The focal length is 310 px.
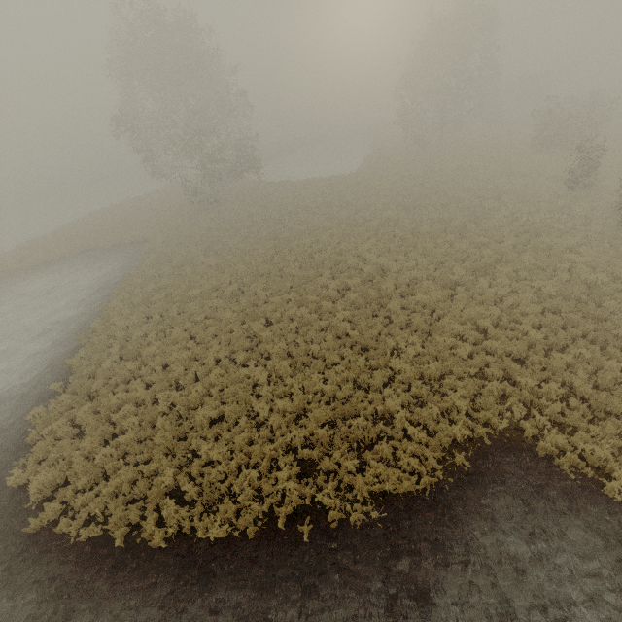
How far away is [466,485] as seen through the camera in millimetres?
8195

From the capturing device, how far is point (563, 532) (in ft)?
23.4

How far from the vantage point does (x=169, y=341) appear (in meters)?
14.6

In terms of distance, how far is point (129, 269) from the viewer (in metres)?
25.0

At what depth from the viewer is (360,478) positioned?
816 centimetres

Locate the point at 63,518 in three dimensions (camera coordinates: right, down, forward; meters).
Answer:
(-7.24, 6.07, 9.10)

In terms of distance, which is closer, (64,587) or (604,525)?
(604,525)

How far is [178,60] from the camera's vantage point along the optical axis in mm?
28453

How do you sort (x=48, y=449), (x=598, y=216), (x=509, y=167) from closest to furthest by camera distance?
(x=48, y=449)
(x=598, y=216)
(x=509, y=167)

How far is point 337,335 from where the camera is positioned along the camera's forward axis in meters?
13.9

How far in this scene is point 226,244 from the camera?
2484 cm

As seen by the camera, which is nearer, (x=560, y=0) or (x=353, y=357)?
(x=353, y=357)

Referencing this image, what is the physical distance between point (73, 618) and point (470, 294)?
54.5ft

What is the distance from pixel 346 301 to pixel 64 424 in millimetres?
12997

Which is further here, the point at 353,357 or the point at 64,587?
the point at 353,357

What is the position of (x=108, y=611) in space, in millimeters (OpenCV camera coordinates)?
(-4770, 7080, 7320)

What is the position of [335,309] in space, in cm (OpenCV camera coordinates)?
(118, -7, 1477)

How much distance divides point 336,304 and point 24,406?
14732 mm

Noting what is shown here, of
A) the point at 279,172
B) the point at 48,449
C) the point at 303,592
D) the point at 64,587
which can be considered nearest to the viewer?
the point at 303,592
